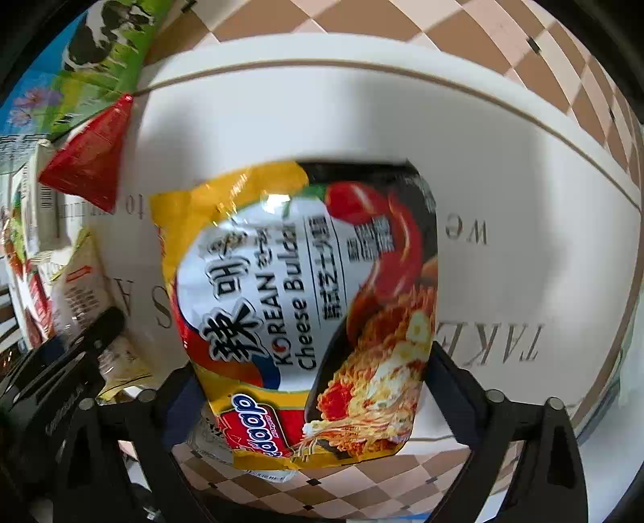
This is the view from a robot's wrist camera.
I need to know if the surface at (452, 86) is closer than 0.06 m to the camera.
No.

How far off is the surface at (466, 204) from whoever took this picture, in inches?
Estimated at 3.8 in.

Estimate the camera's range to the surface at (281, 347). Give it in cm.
Estimated at 7.8 cm.

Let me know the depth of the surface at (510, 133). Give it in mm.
It's 81 mm away.

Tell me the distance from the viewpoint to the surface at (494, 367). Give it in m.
Approximately 0.121 m.

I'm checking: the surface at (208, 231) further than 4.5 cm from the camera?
Yes.

